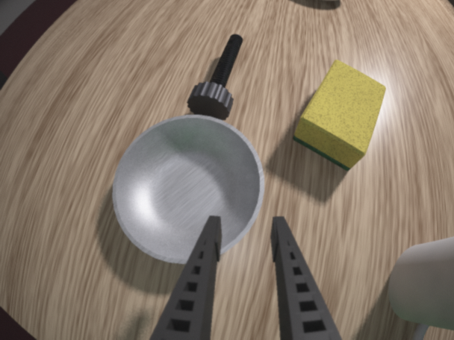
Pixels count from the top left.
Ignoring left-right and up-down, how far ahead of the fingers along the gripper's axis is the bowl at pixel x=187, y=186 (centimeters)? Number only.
7
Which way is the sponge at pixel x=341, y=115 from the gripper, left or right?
right
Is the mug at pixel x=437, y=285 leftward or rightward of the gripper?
right
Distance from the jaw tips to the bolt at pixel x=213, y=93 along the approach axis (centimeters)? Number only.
10
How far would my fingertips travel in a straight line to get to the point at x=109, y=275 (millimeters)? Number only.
134
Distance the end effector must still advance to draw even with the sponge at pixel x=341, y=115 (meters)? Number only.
0.09
